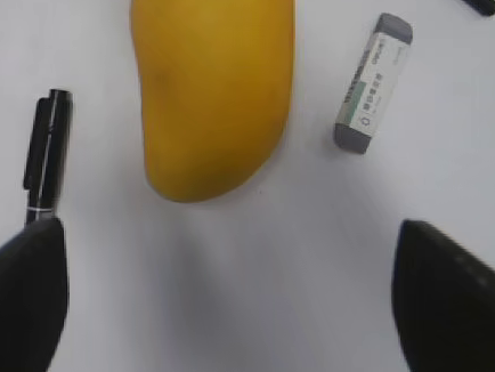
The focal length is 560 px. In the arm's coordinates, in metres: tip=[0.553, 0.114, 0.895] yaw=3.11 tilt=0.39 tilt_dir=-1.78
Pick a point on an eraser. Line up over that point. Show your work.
Eraser: pixel (389, 45)
Where the gripper would land: (205, 197)
Gap right in the image ≈ 0.081 m
Gap up in the image ≈ 0.063 m
Image right, in the arm's axes = (cos(yaw), sin(yaw)) = (cos(3.11), sin(3.11)) = (-1.000, 0.032)
Image up, in the arm's axes = (-sin(yaw), cos(yaw)) = (-0.032, -1.000)
Move = gap right × image right + gap up × image up = 0.081 × (-1.000, 0.032) + 0.063 × (-0.032, -1.000) = (-0.083, -0.060) m
Target = tip + move = (0.553, 0.114) + (-0.083, -0.060) = (0.470, 0.054) m
Distance to move = √((-0.083)² + (-0.060)²) = 0.102 m
Lined up before the move (within 0.02 m)? 0.102 ≥ 0.02, so no
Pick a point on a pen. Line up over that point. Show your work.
Pen: pixel (49, 135)
Where the gripper would land: (205, 197)
Gap right in the image ≈ -0.064 m
Gap up in the image ≈ 0.023 m
Image right, in the arm's axes = (cos(yaw), sin(yaw)) = (cos(3.11), sin(3.11)) = (-1.000, 0.032)
Image up, in the arm's axes = (-sin(yaw), cos(yaw)) = (-0.032, -1.000)
Move = gap right × image right + gap up × image up = -0.064 × (-1.000, 0.032) + 0.023 × (-0.032, -1.000) = (0.063, -0.025) m
Target = tip + move = (0.553, 0.114) + (0.063, -0.025) = (0.616, 0.089) m
Distance to move = √(0.063² + (-0.025)²) = 0.068 m
Lined up before the move (within 0.02 m)? 0.068 ≥ 0.02, so no
